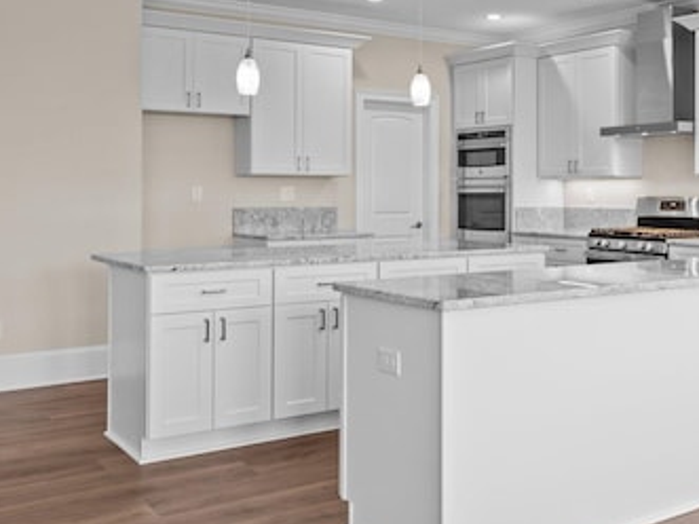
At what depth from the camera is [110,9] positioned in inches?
223

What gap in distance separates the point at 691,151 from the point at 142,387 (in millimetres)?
4355

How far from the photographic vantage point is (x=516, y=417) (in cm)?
282

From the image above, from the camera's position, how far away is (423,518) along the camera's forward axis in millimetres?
2787

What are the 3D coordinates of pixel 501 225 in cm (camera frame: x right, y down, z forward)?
(132, -32, 748)

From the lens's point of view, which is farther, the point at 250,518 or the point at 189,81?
the point at 189,81

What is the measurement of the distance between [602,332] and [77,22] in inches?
160

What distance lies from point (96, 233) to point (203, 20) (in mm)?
1717

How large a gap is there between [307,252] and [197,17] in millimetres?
2622

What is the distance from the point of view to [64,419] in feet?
16.0

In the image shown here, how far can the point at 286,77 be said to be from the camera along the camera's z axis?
21.7ft

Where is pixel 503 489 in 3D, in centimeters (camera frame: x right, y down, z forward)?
(49, 72, 281)

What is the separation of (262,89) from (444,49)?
2.11 meters

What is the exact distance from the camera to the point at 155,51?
240 inches

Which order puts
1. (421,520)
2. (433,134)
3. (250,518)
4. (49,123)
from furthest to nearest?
(433,134) > (49,123) > (250,518) > (421,520)

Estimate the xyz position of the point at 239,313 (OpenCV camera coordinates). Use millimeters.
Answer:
(-508, 237, 4166)

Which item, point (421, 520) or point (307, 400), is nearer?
point (421, 520)

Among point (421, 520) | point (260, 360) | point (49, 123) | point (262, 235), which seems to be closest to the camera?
point (421, 520)

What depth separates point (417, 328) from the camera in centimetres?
277

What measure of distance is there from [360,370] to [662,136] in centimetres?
435

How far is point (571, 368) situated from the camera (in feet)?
9.63

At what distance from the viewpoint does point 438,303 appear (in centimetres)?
264

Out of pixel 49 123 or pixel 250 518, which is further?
pixel 49 123
